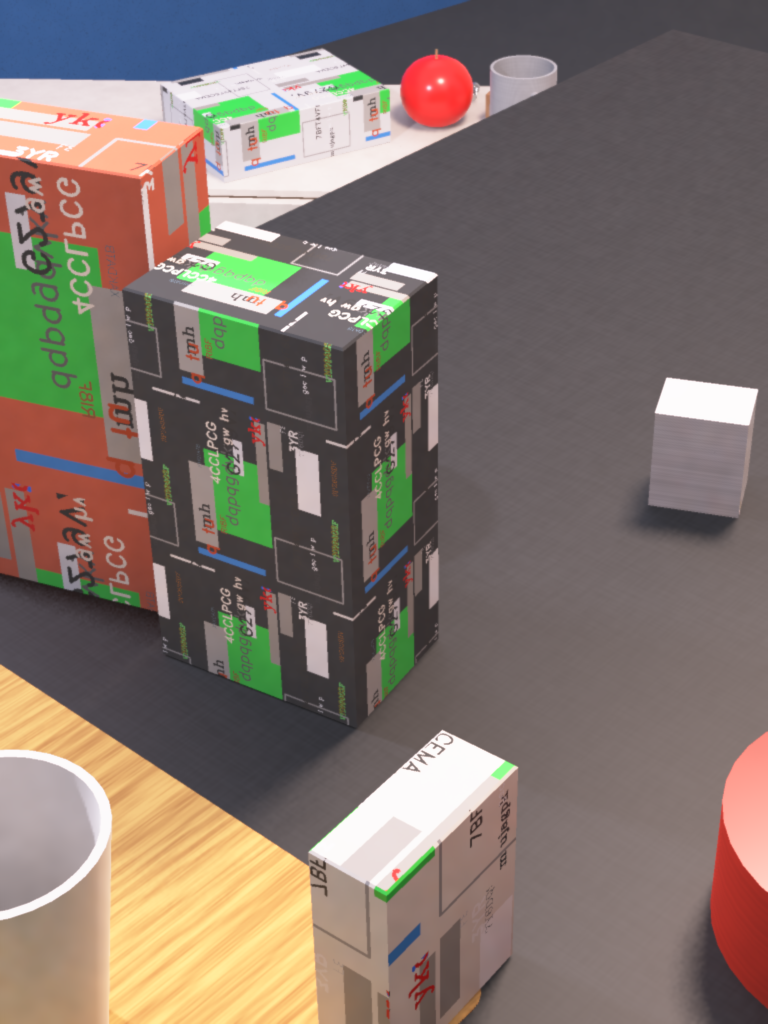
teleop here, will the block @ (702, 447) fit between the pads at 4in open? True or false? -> True.
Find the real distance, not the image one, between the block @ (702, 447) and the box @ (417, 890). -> 13.2in.
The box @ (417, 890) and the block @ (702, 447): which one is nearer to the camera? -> The box.
